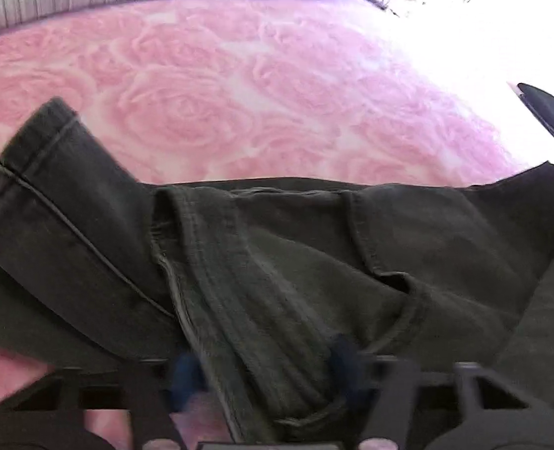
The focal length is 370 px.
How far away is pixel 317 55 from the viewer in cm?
42.4

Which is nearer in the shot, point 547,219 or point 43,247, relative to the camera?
point 43,247

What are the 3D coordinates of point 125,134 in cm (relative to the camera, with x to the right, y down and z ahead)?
(-11.0, -6.7, 24.9)

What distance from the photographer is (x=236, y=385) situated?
0.140m

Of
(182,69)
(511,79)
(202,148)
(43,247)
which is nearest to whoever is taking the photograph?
(43,247)

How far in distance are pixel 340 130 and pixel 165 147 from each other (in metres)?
0.157

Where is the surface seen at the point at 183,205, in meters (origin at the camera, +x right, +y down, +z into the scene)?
(-0.045, -0.010, 0.176)

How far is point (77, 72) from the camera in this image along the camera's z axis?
0.940ft

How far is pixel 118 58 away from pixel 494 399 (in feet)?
1.248

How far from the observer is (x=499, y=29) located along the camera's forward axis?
905 mm

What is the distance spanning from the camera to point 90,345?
14.3 cm

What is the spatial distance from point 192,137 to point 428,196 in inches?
7.08

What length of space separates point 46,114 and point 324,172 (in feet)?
0.655

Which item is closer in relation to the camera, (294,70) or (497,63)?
(294,70)

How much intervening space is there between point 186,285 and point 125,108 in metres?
0.182

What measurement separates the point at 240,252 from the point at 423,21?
2.795ft

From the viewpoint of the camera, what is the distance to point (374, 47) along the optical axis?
0.511 metres

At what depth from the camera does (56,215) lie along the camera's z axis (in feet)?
0.435

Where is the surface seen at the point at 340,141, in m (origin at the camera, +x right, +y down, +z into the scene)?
(0.055, -0.073, 0.311)

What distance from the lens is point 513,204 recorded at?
0.283 m

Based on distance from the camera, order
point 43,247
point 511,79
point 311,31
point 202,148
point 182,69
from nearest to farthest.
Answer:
1. point 43,247
2. point 202,148
3. point 182,69
4. point 311,31
5. point 511,79

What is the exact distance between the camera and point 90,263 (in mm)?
142

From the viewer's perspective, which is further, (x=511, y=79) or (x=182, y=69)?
(x=511, y=79)
